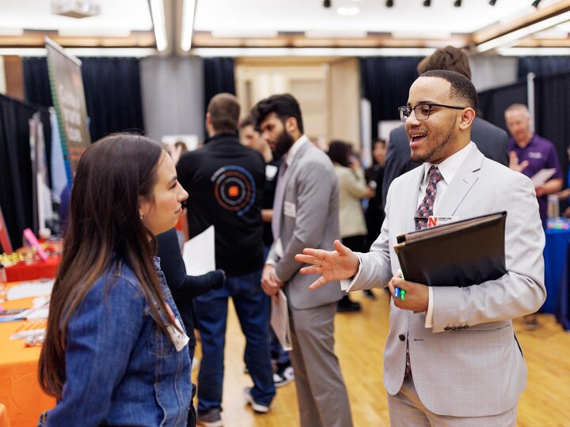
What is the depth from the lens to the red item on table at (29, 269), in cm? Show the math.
Opposite edges: (5, 272), (58, 266)
True size parallel to the image plane ~ 31.2 cm
Size in pixels = sqrt((58 - 5)**2 + (272 - 266)**2) = 53 px
Focal length ~ 500 px
Depth = focal length * true size / size in pixels = 500 * 31.2 / 53 = 294.3 cm
